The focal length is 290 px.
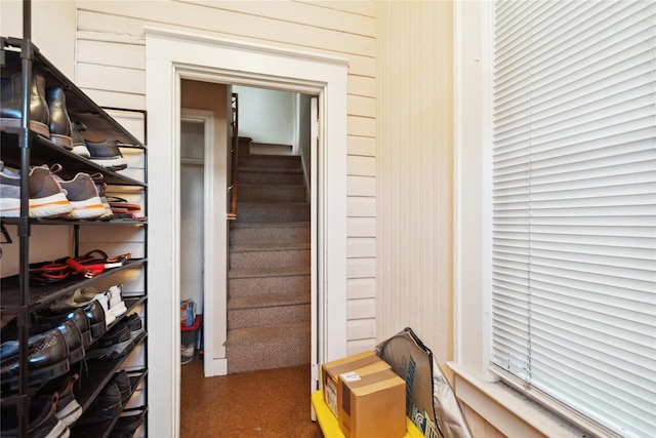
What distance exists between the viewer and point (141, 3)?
1.47m

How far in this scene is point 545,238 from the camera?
2.64ft

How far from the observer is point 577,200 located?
73cm

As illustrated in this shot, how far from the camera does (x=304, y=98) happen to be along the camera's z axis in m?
4.41

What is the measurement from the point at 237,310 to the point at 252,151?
289cm

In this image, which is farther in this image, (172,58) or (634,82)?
(172,58)

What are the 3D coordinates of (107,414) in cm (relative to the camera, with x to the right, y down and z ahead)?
(-84, 75, 111)

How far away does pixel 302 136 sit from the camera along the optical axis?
451 centimetres

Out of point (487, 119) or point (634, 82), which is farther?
point (487, 119)

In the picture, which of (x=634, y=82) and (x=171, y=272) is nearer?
(x=634, y=82)

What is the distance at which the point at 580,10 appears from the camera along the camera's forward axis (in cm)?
73

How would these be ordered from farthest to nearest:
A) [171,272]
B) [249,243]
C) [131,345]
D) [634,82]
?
[249,243], [171,272], [131,345], [634,82]

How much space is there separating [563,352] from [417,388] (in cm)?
56

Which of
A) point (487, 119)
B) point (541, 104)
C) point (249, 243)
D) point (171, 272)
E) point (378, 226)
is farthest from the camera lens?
point (249, 243)

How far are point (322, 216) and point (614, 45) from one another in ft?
4.45

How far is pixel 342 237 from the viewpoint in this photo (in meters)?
1.75

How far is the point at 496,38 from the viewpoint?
971mm

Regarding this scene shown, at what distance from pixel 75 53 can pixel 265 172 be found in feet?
8.93

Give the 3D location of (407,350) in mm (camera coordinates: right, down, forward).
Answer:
(337, 556, 1231)

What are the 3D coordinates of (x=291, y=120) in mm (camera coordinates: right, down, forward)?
(-620, -1675, 4949)

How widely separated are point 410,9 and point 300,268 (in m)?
2.34

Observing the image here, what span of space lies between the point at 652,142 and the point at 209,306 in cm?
264

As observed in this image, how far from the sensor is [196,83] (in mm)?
2443
